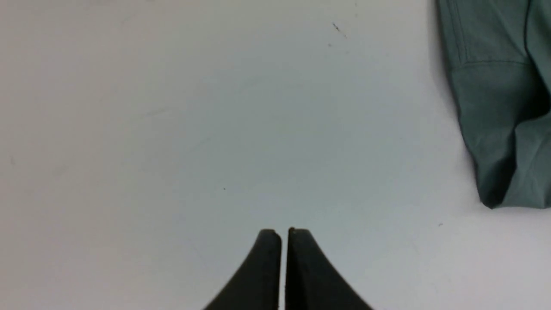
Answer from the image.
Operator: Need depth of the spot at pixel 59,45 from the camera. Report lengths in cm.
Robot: 24.1 cm.
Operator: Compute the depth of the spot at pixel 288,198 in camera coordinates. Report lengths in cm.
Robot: Its depth is about 29.0 cm.
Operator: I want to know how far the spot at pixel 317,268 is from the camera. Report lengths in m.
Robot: Maybe 0.090 m.
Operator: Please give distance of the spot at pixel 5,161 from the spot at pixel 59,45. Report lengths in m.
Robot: It comes to 0.079 m.
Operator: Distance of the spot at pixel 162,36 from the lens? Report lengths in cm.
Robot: The camera is 25.6 cm from the spot at pixel 162,36.
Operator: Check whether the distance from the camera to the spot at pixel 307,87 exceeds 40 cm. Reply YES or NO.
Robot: NO
